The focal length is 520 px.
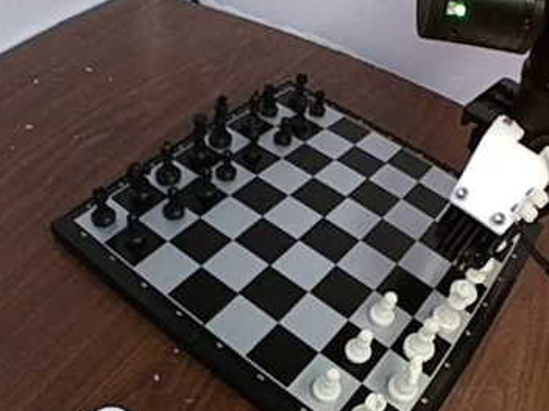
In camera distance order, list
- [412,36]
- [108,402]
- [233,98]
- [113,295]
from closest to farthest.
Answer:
1. [108,402]
2. [113,295]
3. [233,98]
4. [412,36]

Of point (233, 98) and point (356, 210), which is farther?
point (233, 98)

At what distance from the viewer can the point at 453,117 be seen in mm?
546

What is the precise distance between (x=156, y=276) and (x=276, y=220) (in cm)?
9.7

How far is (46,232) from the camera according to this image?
0.37 metres

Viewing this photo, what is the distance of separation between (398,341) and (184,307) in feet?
0.44

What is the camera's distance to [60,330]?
1.015 ft

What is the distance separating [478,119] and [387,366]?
165mm

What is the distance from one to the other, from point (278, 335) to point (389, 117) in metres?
0.30

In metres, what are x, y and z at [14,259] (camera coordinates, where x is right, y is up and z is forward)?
(-0.187, -0.034, 0.346)

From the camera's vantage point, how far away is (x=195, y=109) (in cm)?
49.7

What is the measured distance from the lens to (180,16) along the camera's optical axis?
2.145ft

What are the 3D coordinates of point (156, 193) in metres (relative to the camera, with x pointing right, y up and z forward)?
(-0.087, 0.010, 0.385)

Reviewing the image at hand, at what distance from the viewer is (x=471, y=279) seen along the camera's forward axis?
0.35 metres

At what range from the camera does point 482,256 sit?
0.889ft

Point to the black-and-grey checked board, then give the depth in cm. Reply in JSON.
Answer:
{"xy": [236, 234], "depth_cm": 36.3}

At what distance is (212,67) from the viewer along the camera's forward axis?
561 mm
